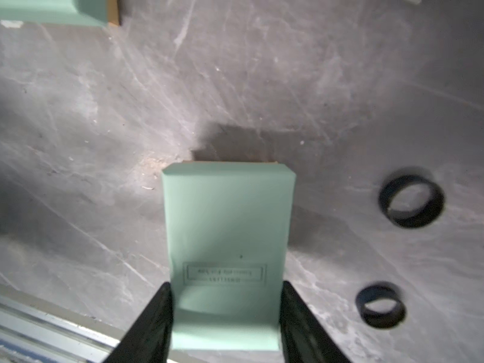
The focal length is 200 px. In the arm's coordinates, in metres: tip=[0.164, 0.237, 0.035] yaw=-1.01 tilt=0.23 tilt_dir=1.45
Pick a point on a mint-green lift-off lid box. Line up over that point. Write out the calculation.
Mint-green lift-off lid box: pixel (228, 202)
Going straight down, the gripper lands at: (221, 294)
Gap right in the picture ≈ 0.002 m
Gap up in the picture ≈ 0.043 m
Picture right, in the arm's axes = (cos(yaw), sin(yaw)) = (cos(-1.01), sin(-1.01)) = (0.532, -0.847)
Picture up, in the arm's axes = (-sin(yaw), cos(yaw)) = (0.847, 0.532)
Move = gap right × picture right + gap up × picture up = 0.002 × (0.532, -0.847) + 0.043 × (0.847, 0.532) = (0.037, 0.021) m
Goal = tip + move = (0.164, 0.237) + (0.037, 0.021) = (0.201, 0.258) m
Distance to move = √(0.037² + 0.021²) = 0.043 m
Lined up before moving (within 0.02 m)? 0.043 ≥ 0.02, so no
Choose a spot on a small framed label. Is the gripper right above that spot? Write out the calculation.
Small framed label: pixel (200, 273)
Going straight down, the gripper lands at: (221, 294)
Gap right in the picture ≈ -0.008 m
Gap up in the picture ≈ 0.013 m
Picture right, in the arm's axes = (cos(yaw), sin(yaw)) = (cos(-1.01), sin(-1.01)) = (0.532, -0.847)
Picture up, in the arm's axes = (-sin(yaw), cos(yaw)) = (0.847, 0.532)
Move = gap right × picture right + gap up × picture up = -0.008 × (0.532, -0.847) + 0.013 × (0.847, 0.532) = (0.007, 0.014) m
Goal = tip + move = (0.164, 0.237) + (0.007, 0.014) = (0.171, 0.251) m
Distance to move = √(0.007² + 0.014²) = 0.016 m
Lined up (within 0.02 m)? 0.016 < 0.02, so yes
